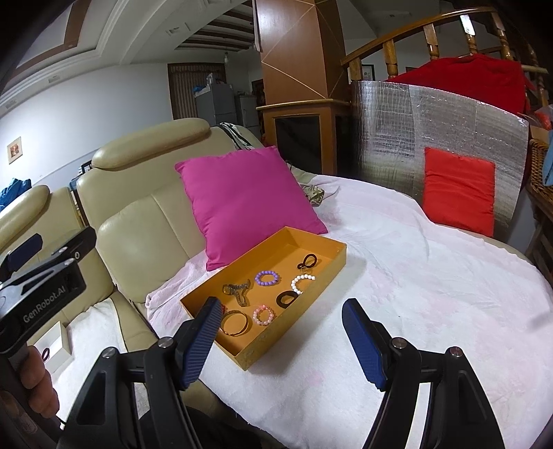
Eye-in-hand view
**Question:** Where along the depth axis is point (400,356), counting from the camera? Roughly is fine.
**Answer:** About 0.07 metres

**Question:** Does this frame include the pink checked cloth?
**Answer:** No

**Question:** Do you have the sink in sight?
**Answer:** No

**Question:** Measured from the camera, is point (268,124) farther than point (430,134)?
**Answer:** Yes

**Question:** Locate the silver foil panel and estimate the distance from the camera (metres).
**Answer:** (432,121), 0.71 metres

